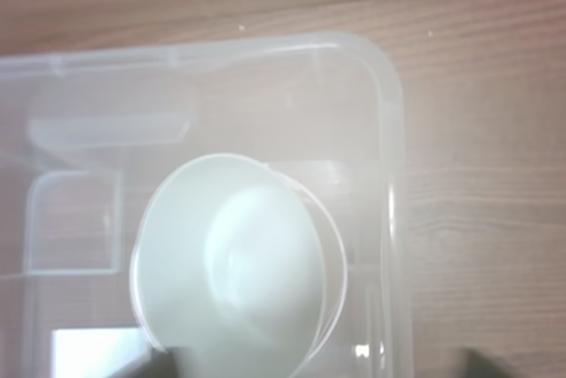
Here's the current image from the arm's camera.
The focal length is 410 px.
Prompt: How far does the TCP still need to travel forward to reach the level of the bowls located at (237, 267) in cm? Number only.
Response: 14.8

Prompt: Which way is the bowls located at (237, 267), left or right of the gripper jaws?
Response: left

